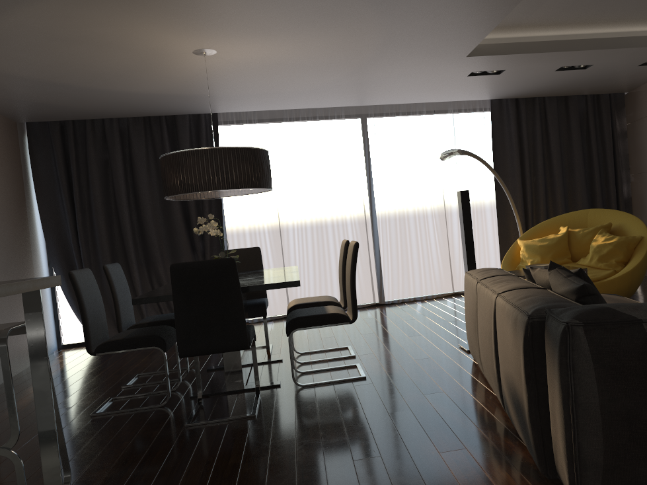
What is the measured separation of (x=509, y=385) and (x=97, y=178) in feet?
18.2

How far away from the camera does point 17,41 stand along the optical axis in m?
4.05

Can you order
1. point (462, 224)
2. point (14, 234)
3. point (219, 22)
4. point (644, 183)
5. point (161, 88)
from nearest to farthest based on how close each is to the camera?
1. point (219, 22)
2. point (462, 224)
3. point (161, 88)
4. point (14, 234)
5. point (644, 183)

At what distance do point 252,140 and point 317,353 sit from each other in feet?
10.4

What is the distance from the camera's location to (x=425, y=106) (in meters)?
7.53

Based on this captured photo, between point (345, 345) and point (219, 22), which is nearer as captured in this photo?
point (219, 22)

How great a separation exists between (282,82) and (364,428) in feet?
11.8

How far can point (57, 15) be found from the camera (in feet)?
12.0

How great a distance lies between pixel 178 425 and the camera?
3.58 meters

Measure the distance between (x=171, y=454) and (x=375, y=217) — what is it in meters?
4.83

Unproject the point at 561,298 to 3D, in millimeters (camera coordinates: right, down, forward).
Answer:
(1022, 244, 2412)

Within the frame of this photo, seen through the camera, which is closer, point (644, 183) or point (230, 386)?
point (230, 386)

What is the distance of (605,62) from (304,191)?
375 cm

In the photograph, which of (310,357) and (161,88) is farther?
(161,88)

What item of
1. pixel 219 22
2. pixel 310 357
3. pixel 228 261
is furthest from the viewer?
pixel 310 357

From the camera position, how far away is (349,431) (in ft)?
10.1

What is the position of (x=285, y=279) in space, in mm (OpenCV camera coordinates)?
(-249, 251, 3966)

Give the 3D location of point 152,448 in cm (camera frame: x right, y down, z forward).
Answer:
(-91, 110, 323)

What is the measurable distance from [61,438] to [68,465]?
134mm

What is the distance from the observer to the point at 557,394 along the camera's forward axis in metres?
1.99

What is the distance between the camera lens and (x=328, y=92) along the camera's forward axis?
6135 millimetres

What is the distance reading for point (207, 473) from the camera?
2.79 m

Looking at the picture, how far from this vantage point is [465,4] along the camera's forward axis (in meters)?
3.85
